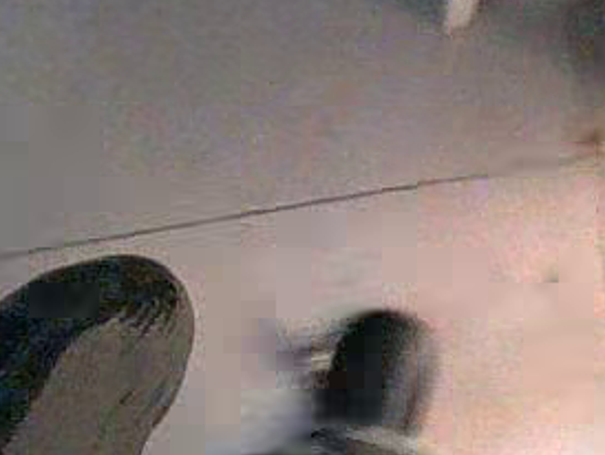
From the lens, the surface at (x=495, y=109) is about 60.4 cm away.
In camera coordinates, the surface at (x=519, y=36) has a depth of 59.9 cm.
A straight line from the surface at (x=495, y=109) to the surface at (x=261, y=140) would be 16.5 cm long.
The distance between the lens and the surface at (x=400, y=248) is 61.6 cm.
The distance from the camera to the surface at (x=473, y=23) is 60.4 cm.
Relative to the camera, the surface at (x=261, y=140) sits at a depth of 63.1 cm.
